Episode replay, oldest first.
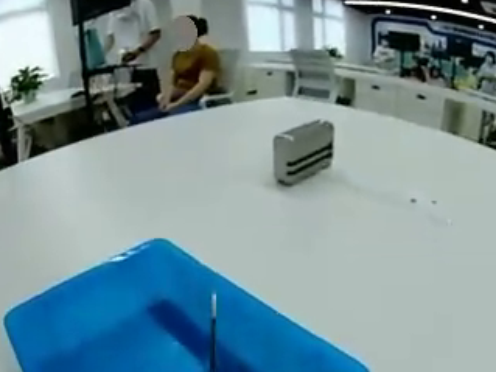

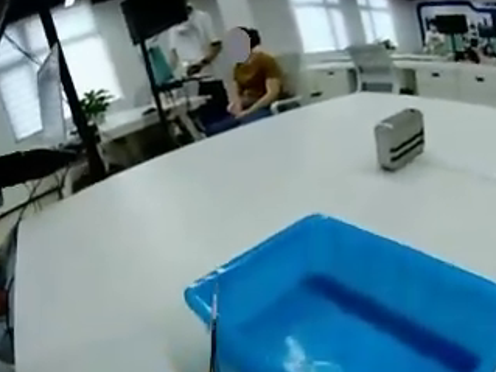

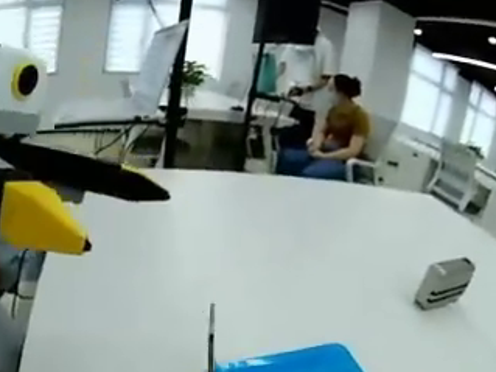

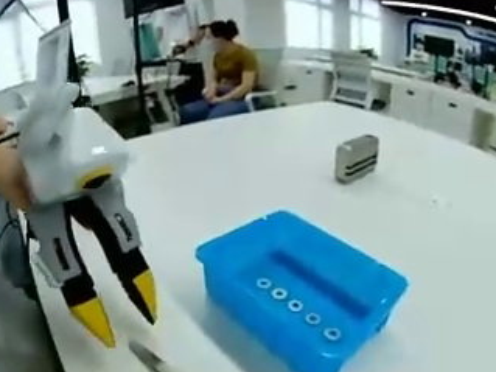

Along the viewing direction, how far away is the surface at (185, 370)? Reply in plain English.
Roughly 0.23 m from the viewpoint.

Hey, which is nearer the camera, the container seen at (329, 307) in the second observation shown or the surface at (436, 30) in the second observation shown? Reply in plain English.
The nearer one is the container seen at (329, 307) in the second observation shown.

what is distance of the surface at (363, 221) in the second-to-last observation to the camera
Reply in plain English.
I'd say 0.68 m.

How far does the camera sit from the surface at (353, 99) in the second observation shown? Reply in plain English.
Close to 1.04 m.

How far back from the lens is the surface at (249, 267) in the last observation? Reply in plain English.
Around 0.35 m.

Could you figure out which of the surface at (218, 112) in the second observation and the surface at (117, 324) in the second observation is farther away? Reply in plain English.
The surface at (218, 112) in the second observation sits farther back.

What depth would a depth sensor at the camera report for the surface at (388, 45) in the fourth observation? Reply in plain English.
The camera is 6.34 m from the surface at (388, 45) in the fourth observation.

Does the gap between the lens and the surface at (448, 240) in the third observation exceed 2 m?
no

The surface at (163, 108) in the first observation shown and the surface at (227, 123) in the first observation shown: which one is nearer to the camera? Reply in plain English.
The surface at (227, 123) in the first observation shown, by the look of it.

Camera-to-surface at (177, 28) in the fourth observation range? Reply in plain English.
Somewhere near 2.34 m.

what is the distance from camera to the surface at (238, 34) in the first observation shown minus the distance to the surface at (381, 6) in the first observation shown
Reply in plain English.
Roughly -1.95 m.

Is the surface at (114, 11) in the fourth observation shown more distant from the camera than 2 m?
yes

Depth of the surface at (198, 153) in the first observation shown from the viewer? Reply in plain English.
Depth: 0.57 m.

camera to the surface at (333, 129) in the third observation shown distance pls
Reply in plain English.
It's roughly 2.15 m from the lens.

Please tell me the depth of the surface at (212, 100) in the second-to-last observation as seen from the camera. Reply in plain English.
It's about 2.84 m away.

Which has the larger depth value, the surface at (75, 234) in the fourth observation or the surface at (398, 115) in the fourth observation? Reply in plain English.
I think the surface at (398, 115) in the fourth observation.

